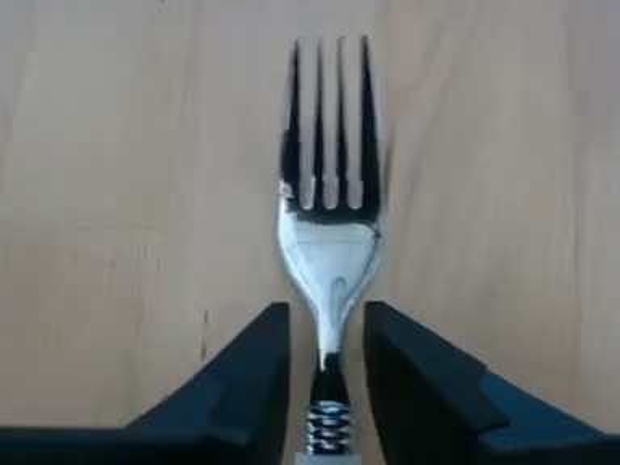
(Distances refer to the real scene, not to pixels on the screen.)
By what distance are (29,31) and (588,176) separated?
0.488ft

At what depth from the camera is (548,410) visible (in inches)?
2.56

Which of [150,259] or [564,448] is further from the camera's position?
[150,259]

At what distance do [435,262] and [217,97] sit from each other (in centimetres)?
6.7

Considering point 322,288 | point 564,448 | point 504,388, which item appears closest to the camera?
point 564,448

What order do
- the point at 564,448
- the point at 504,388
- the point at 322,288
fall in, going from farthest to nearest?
the point at 322,288
the point at 504,388
the point at 564,448

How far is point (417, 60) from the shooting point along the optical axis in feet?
0.43

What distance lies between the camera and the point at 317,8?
0.447 ft

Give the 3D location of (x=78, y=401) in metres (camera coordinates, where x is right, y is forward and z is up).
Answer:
(-0.053, 0.116, -0.039)

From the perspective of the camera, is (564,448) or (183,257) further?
(183,257)

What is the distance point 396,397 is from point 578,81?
0.299 ft

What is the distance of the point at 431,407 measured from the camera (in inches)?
2.78

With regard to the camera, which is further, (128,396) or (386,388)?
(128,396)

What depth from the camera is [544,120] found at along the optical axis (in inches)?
4.96

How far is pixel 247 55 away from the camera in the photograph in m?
0.13

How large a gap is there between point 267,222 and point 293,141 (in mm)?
20

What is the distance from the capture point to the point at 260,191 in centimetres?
12.5

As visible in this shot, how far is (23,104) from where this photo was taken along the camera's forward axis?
0.14m

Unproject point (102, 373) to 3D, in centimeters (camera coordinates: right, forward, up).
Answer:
(-4.8, 11.7, -3.2)

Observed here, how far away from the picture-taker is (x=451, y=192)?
0.404ft

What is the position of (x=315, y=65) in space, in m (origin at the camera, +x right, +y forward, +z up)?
(0.001, 0.132, 0.042)

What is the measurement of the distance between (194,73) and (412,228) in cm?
6.8

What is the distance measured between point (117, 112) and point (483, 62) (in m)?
0.09
